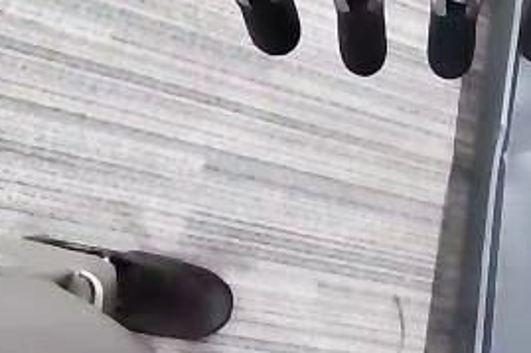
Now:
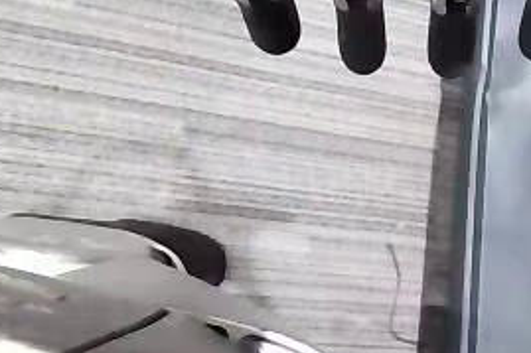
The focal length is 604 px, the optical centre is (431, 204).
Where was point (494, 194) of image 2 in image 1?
[509, 250]
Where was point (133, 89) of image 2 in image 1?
[158, 124]
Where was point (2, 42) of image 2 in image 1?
[36, 67]
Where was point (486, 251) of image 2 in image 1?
[499, 306]
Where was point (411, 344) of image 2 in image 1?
out of view
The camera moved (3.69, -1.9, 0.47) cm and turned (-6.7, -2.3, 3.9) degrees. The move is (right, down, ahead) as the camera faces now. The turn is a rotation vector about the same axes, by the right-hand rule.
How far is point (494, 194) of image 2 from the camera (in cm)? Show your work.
In image 1: (509, 250)
Lens distortion: small
With the camera's turn undone = (509, 250) rotated by (6.7, 2.3, -3.9) degrees = (534, 173)
Disparity in x = 534 − 494 = 40 px
Pixels from centre = 534 − 431 = 103 px
Depth = (focal length × move right − pixels from centre × move ahead) ÷ disparity = (604 × 3.69 − 103 × 0.47) ÷ 40 = (2228.76 − 48.41) ÷ 40 = 2180.35 ÷ 40 = 54.5 cm
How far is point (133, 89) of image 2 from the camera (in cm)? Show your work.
In image 1: (158, 124)
Lens distortion: small
With the camera's turn undone = (158, 124) rotated by (6.7, 2.3, -3.9) degrees = (174, 71)
Disparity in x = 174 − 133 = 41 px
Pixels from centre = 174 − 431 = -257 px
Depth = (focal length × move right − pixels from centre × move ahead) ÷ disparity = (604 × 3.69 − (-257) × 0.47) ÷ 41 = (2228.76 − (-120.79)) ÷ 41 = 2349.55 ÷ 41 = 57.3 cm
